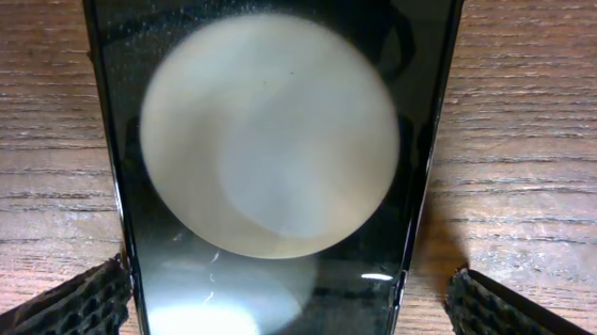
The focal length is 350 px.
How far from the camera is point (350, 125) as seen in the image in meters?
0.08

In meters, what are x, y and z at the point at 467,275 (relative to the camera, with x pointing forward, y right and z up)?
(0.094, 0.046, -0.029)

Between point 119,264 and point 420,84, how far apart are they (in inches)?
3.43

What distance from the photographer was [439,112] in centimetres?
7.9

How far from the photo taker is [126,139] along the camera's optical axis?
82 mm

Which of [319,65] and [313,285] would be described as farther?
[313,285]

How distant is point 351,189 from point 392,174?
1.0 centimetres

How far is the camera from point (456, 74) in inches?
3.03

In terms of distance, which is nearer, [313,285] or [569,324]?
[569,324]

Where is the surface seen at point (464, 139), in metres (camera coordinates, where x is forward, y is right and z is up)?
(0.082, 0.039, 0.007)

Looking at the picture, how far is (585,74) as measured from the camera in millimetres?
76

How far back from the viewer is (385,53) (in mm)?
74

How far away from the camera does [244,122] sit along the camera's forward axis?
7.9 centimetres

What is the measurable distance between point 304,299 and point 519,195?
6.3 cm

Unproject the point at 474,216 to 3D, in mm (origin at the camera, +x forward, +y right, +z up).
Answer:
(90, 46, -13)

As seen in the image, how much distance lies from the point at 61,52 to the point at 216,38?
36mm

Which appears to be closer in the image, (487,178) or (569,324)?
(569,324)

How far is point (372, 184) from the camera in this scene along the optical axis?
0.278 feet

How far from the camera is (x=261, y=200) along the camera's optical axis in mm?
86

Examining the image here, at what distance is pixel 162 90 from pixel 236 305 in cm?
6.3

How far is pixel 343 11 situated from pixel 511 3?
0.04 metres
